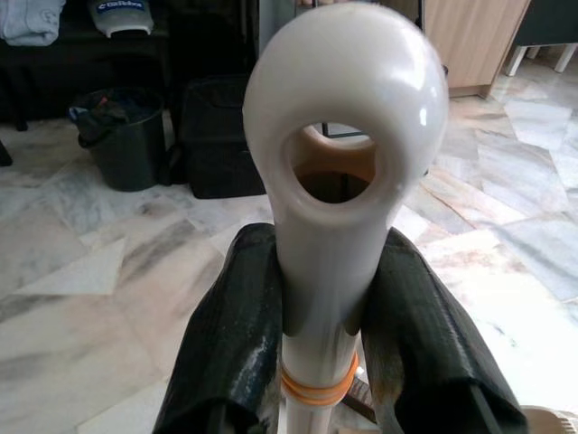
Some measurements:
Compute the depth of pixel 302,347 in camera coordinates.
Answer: 9.0 cm
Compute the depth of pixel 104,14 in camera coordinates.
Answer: 110.6 cm
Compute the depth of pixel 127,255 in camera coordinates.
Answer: 103.7 cm
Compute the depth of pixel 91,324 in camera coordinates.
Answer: 88.7 cm
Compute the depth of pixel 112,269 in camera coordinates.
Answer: 99.8 cm
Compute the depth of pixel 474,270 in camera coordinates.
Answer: 107.7 cm
